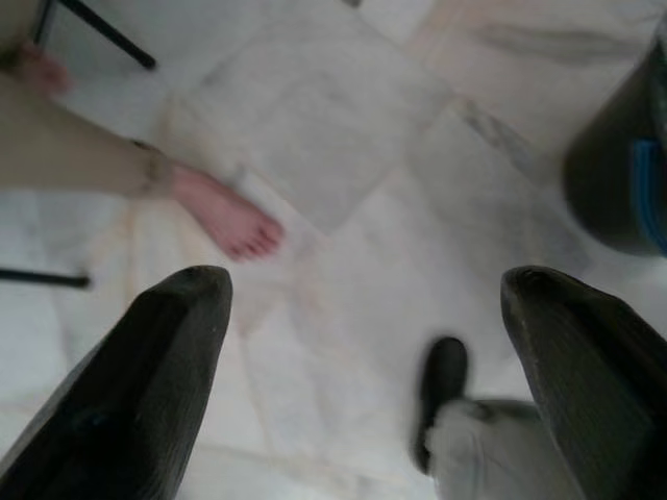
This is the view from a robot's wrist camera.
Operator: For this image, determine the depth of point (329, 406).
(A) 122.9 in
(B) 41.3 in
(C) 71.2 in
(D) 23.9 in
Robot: D
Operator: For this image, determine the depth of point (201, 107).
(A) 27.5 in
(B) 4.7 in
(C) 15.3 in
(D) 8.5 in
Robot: A
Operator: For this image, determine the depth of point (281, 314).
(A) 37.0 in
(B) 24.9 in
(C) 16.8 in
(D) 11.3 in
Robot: B
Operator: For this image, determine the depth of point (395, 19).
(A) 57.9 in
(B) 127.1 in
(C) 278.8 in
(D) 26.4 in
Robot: D
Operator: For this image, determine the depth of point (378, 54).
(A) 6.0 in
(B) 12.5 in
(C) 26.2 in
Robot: C
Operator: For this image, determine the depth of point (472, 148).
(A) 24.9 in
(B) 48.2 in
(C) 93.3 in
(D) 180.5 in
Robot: A
